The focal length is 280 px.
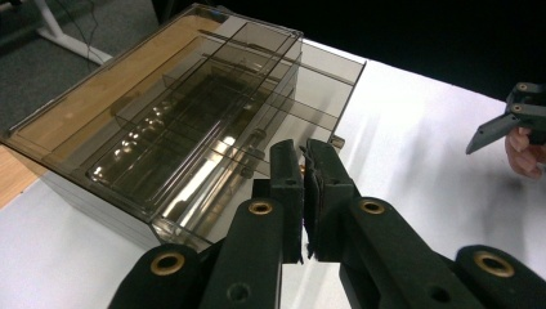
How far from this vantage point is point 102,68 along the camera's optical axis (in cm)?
23.4

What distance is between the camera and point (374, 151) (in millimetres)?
329

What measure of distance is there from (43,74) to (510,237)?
1.708 m

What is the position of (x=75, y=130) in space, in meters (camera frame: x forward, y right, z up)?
(0.229, -0.163, 0.020)

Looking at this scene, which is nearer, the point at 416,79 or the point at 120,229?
the point at 120,229

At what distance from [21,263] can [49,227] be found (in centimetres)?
3.3

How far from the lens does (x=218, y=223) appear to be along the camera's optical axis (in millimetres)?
265

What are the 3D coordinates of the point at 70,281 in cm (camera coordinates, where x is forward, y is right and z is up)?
(22.9, -16.8, -10.5)

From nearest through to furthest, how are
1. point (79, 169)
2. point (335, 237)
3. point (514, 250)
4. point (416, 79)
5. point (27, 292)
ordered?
point (335, 237), point (79, 169), point (27, 292), point (514, 250), point (416, 79)

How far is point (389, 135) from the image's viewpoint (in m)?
0.345

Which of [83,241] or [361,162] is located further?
[361,162]

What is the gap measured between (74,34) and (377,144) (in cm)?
175.6

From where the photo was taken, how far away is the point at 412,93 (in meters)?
0.394

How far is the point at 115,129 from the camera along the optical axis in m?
0.266

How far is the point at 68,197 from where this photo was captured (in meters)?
0.231

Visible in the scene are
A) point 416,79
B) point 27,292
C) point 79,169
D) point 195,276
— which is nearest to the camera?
point 195,276

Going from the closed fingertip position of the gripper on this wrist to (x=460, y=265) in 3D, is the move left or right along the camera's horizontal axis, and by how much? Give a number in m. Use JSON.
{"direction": "right", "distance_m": 0.030}

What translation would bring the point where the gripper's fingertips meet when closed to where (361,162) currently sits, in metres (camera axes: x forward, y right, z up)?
(0.205, 0.091, -0.002)

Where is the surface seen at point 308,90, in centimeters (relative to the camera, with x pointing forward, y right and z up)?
(32.2, 4.1, 7.4)

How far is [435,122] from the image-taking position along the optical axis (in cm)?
36.2

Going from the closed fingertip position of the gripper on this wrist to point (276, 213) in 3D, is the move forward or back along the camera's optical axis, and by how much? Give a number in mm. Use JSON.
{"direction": "back", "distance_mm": 42}

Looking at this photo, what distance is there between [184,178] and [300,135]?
0.615 feet

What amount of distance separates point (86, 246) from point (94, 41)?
1575mm

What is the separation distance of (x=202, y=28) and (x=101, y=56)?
1331 millimetres

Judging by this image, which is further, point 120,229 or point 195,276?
point 120,229

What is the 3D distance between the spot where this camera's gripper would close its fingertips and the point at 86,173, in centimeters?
14.2

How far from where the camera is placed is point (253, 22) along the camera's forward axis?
11.88 inches
